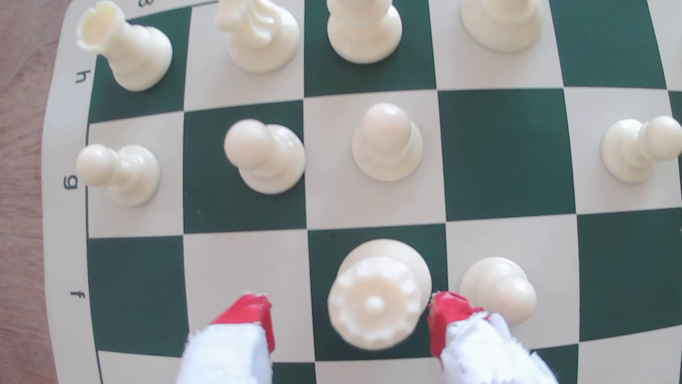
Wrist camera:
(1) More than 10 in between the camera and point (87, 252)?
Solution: no
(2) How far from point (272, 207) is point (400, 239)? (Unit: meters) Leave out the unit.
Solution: 0.037
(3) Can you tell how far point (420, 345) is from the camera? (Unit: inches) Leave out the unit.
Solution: 5.7
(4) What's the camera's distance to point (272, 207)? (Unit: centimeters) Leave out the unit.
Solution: 15.3
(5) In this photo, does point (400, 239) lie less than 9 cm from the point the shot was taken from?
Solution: no
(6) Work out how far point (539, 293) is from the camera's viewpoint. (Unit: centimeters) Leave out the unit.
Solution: 14.1
